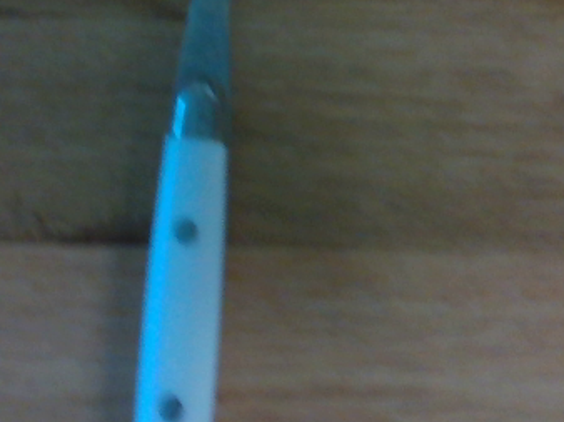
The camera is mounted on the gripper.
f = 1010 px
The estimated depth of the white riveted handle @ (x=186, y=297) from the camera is 208 mm.
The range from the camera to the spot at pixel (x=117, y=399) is 226 mm.
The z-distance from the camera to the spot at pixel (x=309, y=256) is 228 mm.
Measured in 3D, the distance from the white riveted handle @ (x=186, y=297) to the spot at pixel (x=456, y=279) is 61 mm.
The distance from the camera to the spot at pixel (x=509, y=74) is 231 mm.
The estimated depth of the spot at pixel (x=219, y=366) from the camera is 227 mm.
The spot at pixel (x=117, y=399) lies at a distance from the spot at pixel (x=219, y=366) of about 24 mm.
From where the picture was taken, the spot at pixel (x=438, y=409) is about 224 mm away.
